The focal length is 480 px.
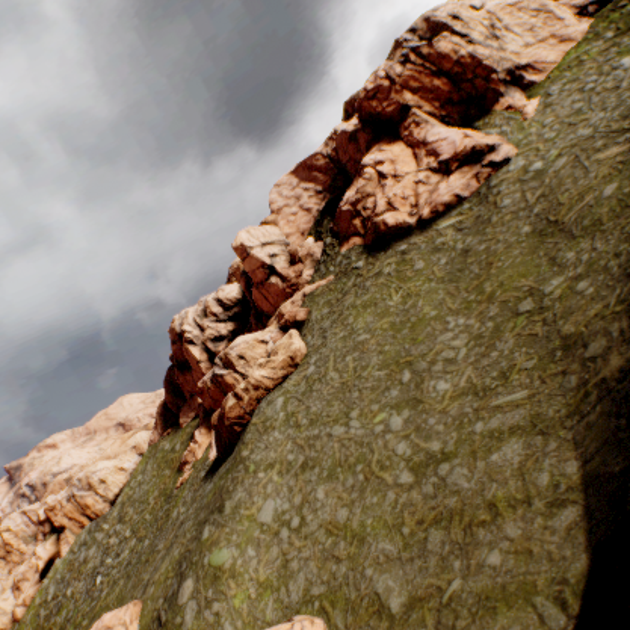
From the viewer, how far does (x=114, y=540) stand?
4802 cm

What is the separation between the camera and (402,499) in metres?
21.5

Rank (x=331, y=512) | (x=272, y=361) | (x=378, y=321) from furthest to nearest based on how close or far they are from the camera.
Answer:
(x=272, y=361) → (x=378, y=321) → (x=331, y=512)

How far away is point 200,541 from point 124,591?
14.6 meters

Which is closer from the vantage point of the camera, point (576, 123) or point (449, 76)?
point (576, 123)

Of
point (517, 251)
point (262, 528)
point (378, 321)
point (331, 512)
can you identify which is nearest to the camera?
point (331, 512)

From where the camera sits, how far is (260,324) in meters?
52.5

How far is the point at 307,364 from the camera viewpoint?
3604cm

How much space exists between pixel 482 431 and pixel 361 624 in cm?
943

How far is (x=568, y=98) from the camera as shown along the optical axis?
38.6m

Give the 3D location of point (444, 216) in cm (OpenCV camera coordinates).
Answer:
(962, -713, 3886)

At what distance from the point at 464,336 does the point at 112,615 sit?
27.8m

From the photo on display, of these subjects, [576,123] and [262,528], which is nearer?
[262,528]

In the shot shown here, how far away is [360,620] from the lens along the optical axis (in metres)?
18.2

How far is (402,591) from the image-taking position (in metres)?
17.9

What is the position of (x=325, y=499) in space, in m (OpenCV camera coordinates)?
(0.51, 9.81, 24.70)

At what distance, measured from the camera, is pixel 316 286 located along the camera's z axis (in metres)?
44.8

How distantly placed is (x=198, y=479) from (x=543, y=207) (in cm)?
3314

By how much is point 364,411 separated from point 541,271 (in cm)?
1173

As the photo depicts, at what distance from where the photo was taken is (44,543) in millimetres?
56886

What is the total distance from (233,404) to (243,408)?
3.01ft

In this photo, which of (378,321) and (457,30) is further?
(457,30)

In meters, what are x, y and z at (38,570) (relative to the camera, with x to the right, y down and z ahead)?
(-34.59, 31.90, 54.17)
